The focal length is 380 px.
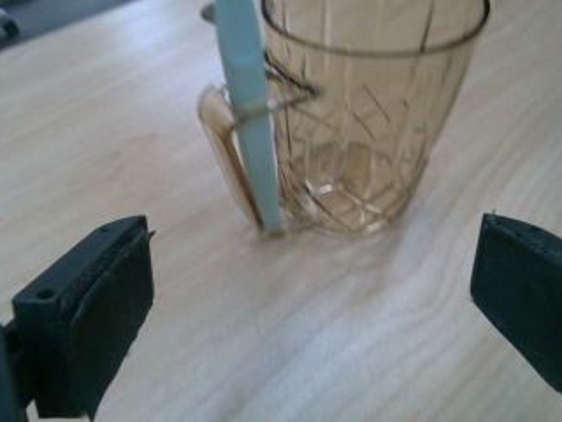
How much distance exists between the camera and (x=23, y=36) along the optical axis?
1.488 meters

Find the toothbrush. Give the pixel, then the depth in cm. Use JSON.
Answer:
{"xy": [250, 106], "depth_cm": 11.8}

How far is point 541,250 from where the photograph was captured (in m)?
0.076

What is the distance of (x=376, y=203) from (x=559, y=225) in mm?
97

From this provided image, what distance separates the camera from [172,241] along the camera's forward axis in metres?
0.192

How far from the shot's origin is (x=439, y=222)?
0.637ft

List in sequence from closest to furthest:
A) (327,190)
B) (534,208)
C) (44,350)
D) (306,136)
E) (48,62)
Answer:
(44,350)
(306,136)
(327,190)
(534,208)
(48,62)

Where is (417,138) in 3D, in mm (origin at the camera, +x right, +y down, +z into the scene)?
(50, -27, 142)

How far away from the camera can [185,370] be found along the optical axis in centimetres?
15.4

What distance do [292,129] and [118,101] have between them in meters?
0.181

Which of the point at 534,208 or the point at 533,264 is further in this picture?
the point at 534,208

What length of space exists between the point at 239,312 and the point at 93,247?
0.332 ft

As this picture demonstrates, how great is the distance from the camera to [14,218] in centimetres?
20.4

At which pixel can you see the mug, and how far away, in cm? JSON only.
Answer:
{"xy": [355, 113], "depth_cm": 12.7}

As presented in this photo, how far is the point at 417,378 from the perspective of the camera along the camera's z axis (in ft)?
0.489

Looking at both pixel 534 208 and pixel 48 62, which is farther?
pixel 48 62

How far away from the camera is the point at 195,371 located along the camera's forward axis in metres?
0.153

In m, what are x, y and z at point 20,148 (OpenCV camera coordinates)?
(-0.168, -0.040, 0.239)

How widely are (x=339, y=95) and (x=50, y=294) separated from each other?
0.097 metres
